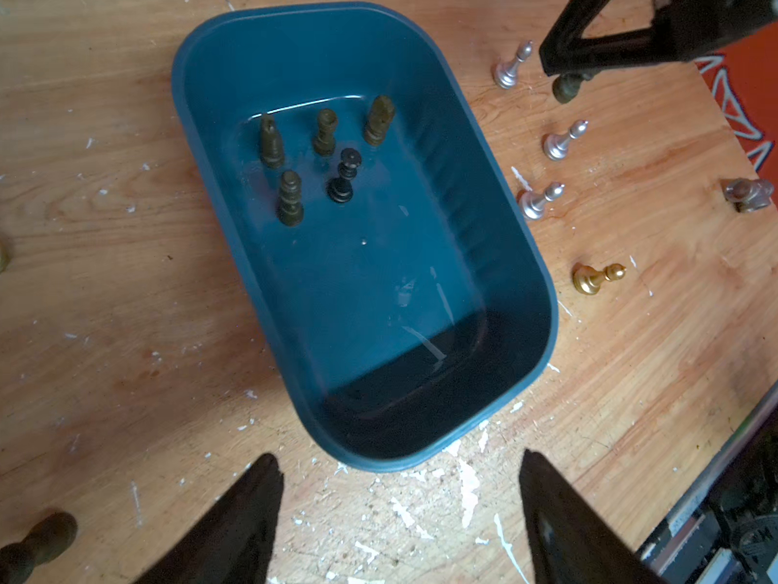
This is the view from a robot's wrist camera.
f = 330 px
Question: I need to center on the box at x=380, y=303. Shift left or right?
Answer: left

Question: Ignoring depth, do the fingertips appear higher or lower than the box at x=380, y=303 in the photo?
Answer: lower

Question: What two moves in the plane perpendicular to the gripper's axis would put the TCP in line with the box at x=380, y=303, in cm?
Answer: left 1.1 and down 2.9

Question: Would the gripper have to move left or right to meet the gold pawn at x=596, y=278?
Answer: right

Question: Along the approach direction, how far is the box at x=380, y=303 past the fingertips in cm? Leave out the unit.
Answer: 13.9

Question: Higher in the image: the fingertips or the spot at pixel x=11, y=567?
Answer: the fingertips

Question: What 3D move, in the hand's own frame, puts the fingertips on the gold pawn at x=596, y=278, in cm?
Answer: right 17.3, down 3.6 and forward 19.2

